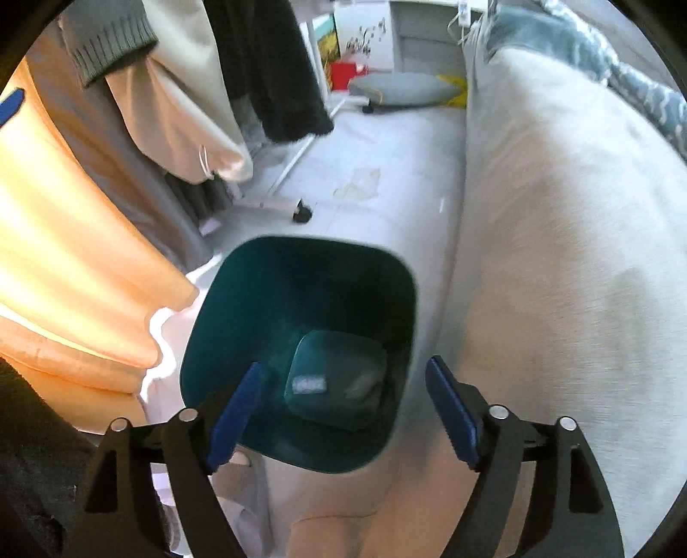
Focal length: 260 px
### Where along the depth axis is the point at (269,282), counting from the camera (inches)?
~14.1in

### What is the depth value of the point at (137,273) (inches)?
~17.0in

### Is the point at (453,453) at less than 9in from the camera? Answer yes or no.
yes

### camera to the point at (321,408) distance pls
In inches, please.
~17.4in

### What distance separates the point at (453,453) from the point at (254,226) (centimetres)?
~69.3cm

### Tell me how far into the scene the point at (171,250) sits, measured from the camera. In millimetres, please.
~554mm

